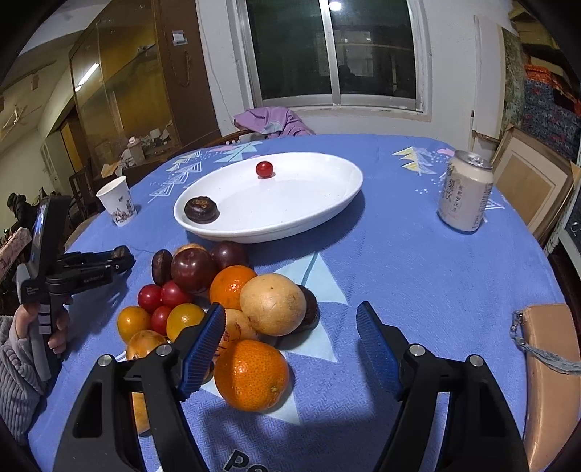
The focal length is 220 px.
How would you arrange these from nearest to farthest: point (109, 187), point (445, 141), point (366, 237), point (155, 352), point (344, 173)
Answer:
point (155, 352) → point (366, 237) → point (344, 173) → point (109, 187) → point (445, 141)

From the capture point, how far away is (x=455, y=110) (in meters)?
0.86

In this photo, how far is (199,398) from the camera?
12.8 centimetres

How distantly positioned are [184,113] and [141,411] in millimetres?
1394

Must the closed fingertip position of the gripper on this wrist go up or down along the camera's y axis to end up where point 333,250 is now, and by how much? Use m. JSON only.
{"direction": "up", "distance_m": 0.033}

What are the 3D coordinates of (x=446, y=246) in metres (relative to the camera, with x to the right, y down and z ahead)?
(0.175, -0.001, 0.210)

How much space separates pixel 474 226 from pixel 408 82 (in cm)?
132.9

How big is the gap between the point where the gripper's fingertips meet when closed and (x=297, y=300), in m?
0.009

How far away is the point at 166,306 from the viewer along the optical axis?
0.574 feet

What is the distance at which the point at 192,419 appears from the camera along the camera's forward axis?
4.54 inches

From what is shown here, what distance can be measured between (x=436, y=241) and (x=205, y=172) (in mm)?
474

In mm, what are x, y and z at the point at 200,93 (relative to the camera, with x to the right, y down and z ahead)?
(-583, -986, 1089)

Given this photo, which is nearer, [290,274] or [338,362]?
[338,362]

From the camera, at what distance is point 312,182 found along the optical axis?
0.33 metres

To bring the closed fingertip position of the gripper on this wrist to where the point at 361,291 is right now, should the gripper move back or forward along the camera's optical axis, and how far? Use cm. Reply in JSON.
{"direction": "forward", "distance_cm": 5.8}

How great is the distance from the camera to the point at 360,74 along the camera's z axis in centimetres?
101.7

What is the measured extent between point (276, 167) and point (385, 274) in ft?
0.91

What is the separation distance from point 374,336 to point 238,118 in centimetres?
126.7

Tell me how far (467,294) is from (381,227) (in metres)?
0.13

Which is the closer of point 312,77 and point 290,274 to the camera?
point 290,274

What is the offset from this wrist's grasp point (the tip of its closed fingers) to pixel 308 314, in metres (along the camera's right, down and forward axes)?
(0.011, 0.013, 0.032)

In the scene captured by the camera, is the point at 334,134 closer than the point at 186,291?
No

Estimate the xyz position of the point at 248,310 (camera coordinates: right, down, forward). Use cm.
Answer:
(-2.7, 3.9, 13.3)

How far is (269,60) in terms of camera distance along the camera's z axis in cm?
109.9

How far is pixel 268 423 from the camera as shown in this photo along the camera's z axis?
114 mm

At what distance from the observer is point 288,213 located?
0.27 meters

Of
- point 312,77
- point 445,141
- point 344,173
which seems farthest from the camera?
point 312,77
